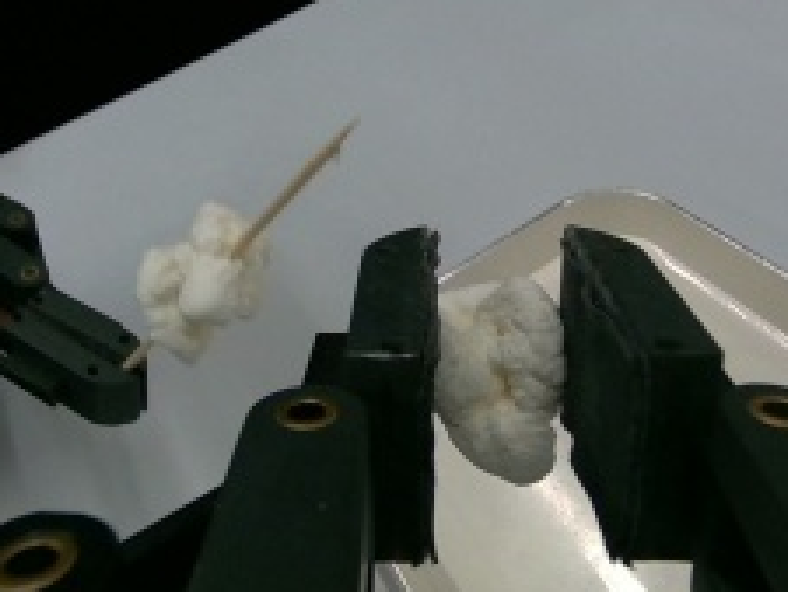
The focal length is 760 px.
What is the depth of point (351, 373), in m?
0.078
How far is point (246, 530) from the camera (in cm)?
5.7
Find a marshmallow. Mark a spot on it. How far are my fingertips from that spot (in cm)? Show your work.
Where the fingertips would meet: at (488, 299), depth ≈ 11.2 cm
Marshmallow: at (502, 380), depth ≈ 9.4 cm
Forward = object depth - fingertip depth = 9.4 - 11.2 = -1.8 cm
Right of the fingertips ≈ 0.0 cm
Down from the fingertips ≈ 0.9 cm
Total distance = √(forward² + right² + down²) = √((-1.8)² + 0.0² + 0.9²) = 2.0 cm
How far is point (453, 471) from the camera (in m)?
0.241
